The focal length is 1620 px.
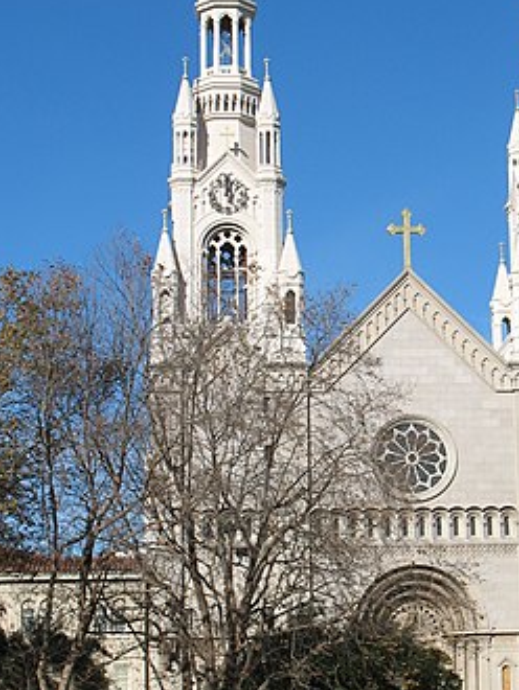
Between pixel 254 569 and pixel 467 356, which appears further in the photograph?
pixel 467 356

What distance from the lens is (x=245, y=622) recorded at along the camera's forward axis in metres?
41.9

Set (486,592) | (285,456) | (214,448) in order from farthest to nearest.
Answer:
(486,592) → (285,456) → (214,448)

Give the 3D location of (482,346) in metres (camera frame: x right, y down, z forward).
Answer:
(9.85, 0.04, 71.43)

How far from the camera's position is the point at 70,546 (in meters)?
40.3

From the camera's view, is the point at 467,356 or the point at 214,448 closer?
the point at 214,448

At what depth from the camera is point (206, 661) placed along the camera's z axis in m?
41.7

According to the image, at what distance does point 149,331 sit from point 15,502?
647 centimetres

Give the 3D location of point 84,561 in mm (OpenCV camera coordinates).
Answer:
(-4243, 5267, 39645)

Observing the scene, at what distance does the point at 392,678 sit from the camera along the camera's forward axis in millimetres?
50249

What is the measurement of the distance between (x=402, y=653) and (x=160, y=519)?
1498cm

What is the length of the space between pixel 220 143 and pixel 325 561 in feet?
115

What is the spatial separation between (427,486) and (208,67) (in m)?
23.2

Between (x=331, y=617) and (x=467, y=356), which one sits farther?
(x=467, y=356)

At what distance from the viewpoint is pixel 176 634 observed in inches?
1654

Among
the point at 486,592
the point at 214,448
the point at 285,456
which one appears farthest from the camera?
the point at 486,592

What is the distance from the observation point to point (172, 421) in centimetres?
4210

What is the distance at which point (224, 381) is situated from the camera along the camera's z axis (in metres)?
42.3

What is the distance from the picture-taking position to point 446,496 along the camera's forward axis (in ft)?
229

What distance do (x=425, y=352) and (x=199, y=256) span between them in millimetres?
11572

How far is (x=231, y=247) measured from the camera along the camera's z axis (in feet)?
251

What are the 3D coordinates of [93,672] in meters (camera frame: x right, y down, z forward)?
(-4.84, 9.53, 47.40)

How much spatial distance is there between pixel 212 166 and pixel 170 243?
6660 millimetres
